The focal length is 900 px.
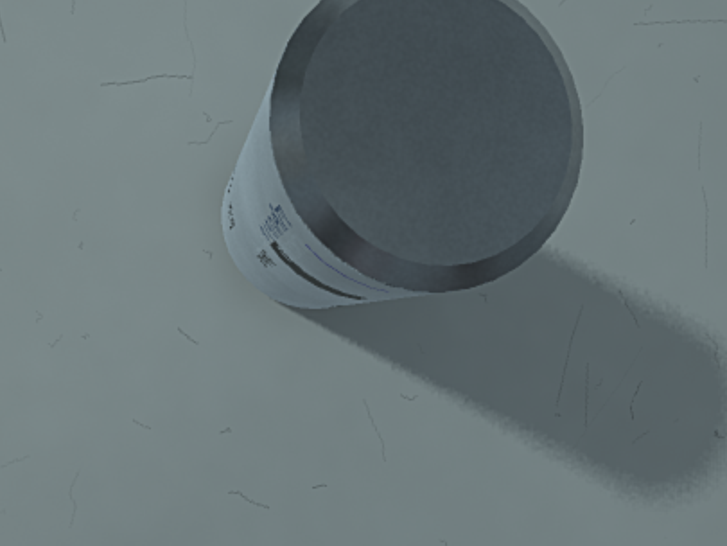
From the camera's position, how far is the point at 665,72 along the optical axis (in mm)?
302

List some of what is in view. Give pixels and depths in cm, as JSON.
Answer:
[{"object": "can", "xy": [404, 144], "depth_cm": 14.1}]

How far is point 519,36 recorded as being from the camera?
0.146 metres

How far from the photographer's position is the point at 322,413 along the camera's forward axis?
271mm

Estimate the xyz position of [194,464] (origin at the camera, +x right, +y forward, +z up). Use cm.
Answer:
(-4.9, 26.2, -5.6)

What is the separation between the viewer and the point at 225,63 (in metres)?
0.271

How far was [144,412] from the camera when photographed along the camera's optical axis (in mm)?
260

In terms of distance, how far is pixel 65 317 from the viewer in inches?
10.13

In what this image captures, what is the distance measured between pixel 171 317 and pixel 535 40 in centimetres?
15.2

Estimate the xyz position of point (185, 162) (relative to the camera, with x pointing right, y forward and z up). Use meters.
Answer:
(-0.051, 0.267, 0.032)

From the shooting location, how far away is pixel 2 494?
0.251m

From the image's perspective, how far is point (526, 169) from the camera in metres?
0.145

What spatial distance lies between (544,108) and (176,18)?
0.155 meters
